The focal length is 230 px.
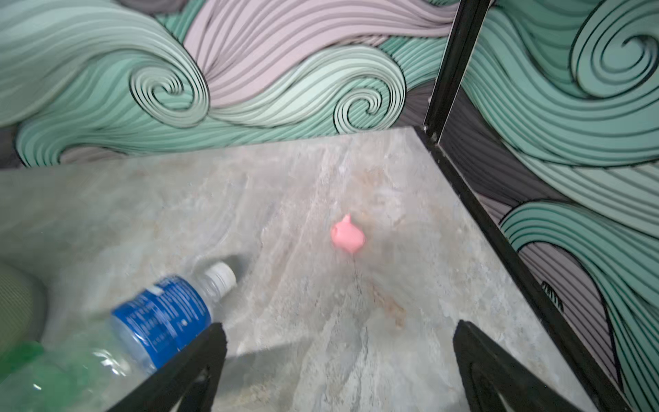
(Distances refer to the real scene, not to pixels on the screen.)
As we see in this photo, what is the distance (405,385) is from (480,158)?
1.119 feet

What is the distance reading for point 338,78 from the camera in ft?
1.343

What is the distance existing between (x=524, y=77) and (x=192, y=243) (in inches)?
18.57

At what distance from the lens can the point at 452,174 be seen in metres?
0.413

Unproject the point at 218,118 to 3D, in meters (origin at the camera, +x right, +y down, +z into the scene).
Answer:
(-0.217, -0.142, 0.417)

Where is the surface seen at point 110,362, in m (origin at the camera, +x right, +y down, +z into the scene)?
(-0.209, 0.137, 0.211)

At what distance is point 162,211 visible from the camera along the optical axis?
325 mm

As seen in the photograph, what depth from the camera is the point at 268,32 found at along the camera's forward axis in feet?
1.129

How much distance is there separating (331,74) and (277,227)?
10.45 inches

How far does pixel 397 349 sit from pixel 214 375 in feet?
0.599

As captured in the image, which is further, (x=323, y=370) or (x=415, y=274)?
(x=415, y=274)

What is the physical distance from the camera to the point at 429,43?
390mm

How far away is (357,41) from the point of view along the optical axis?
1.220 ft

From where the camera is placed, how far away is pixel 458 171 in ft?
1.467

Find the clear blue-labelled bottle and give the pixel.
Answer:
(160, 318)

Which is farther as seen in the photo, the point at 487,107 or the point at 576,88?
the point at 487,107

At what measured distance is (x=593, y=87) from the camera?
0.765ft

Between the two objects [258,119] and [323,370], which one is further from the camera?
[258,119]
